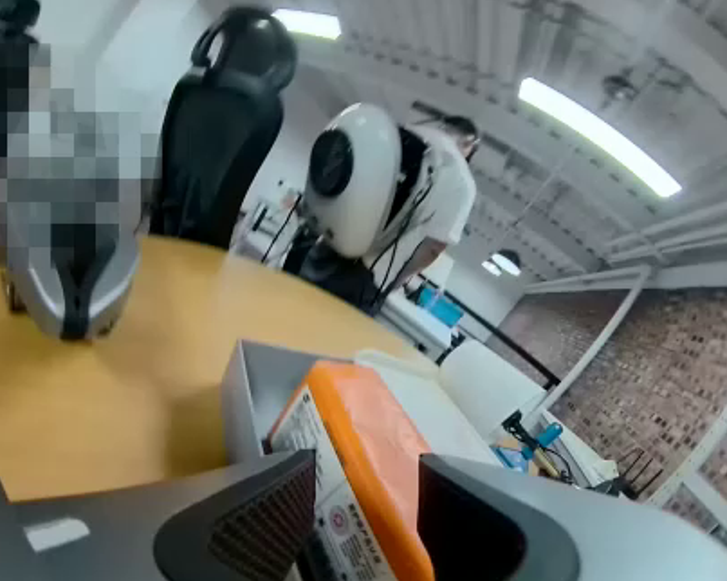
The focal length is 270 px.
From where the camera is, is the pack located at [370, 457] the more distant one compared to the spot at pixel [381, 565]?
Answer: Yes.
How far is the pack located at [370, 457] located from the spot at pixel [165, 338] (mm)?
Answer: 240 millimeters.
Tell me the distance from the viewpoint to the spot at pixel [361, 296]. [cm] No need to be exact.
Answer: 92 centimeters.
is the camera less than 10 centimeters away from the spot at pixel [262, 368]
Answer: No.
